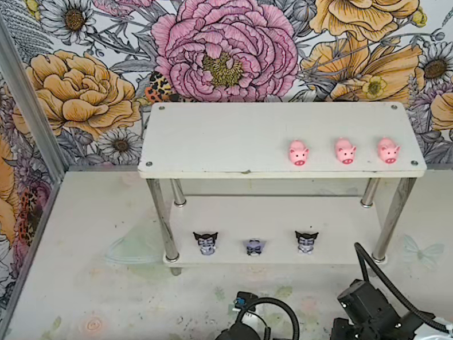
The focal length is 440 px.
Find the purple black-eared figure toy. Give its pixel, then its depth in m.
(207, 246), 0.942 m
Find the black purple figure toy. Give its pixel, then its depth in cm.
(305, 242), 94.2 cm
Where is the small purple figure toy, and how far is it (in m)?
(253, 248), 0.940 m
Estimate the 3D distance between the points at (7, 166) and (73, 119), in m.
0.209
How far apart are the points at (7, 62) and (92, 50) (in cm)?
18.7
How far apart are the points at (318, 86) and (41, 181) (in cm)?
76.9
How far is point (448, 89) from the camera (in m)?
1.092
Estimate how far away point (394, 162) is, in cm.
75.5
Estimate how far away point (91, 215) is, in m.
1.121
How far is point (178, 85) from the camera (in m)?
1.064
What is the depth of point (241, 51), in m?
1.000
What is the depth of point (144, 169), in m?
0.745
